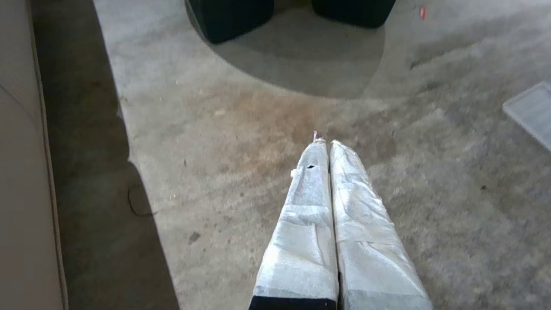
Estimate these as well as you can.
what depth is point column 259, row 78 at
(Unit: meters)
~0.993 m
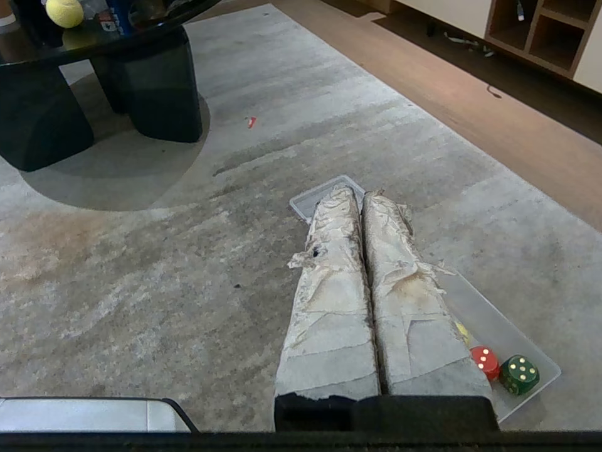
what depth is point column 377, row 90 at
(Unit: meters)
~1.450 m
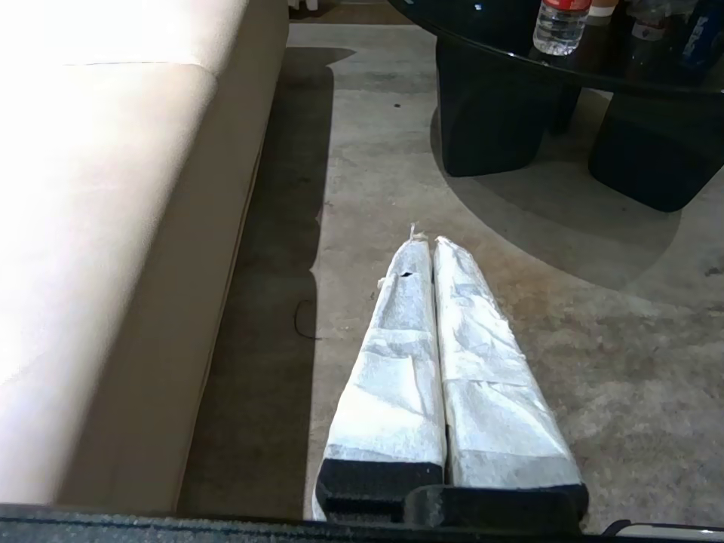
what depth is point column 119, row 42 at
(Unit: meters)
~0.727 m
